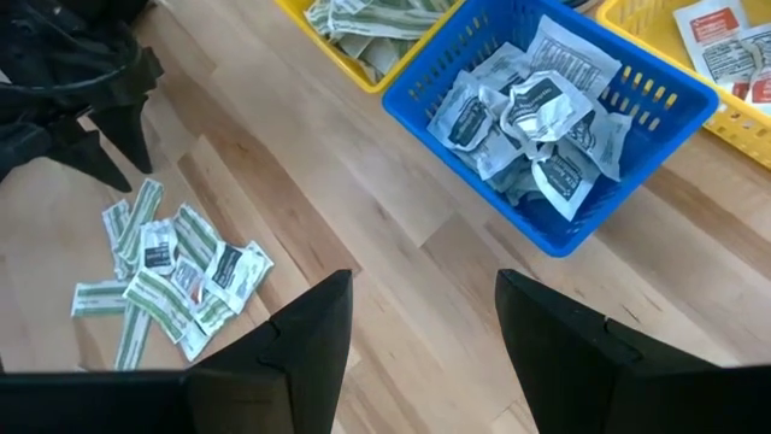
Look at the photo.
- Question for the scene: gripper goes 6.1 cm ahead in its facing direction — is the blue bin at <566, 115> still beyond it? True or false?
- true
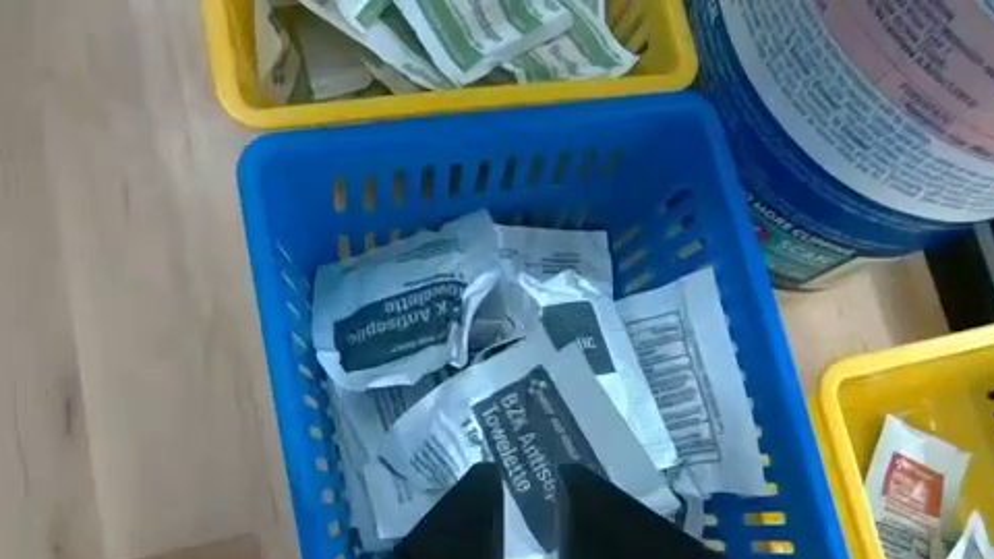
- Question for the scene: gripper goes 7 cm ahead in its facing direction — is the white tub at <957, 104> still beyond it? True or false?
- false
